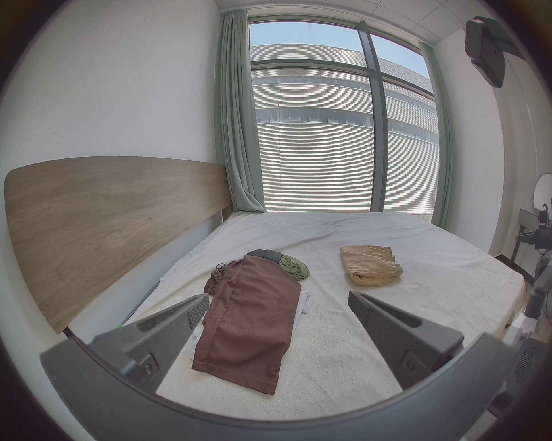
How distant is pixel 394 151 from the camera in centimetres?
128.3

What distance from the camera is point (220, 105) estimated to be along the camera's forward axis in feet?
3.678

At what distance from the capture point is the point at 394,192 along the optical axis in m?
1.418

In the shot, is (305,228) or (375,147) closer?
(305,228)

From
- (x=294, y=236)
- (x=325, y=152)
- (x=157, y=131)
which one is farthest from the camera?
(x=325, y=152)

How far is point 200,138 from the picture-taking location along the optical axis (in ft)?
3.096

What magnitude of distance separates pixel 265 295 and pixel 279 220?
872 millimetres

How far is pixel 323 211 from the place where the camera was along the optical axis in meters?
1.549

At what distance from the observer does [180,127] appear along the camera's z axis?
696 mm

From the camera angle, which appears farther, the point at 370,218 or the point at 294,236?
the point at 370,218

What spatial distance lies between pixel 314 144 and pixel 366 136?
630 mm

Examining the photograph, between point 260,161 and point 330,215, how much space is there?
0.820m

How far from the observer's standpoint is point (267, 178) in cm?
144.1

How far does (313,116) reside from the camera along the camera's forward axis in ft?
4.248

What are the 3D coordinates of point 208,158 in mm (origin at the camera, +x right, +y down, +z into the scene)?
(-533, -492, 1070)

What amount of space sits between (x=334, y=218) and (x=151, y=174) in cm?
125.9

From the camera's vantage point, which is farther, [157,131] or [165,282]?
[157,131]

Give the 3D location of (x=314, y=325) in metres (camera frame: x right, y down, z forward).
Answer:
(0.104, 0.283, 0.344)

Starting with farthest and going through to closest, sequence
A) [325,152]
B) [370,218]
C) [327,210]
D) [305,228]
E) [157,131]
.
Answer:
[327,210] > [325,152] > [370,218] > [305,228] > [157,131]

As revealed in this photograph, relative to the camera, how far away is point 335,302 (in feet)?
1.355

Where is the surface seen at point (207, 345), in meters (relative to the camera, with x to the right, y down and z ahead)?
(-0.144, 0.266, 0.240)

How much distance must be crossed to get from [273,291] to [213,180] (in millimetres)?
981

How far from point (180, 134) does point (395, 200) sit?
6.913 ft
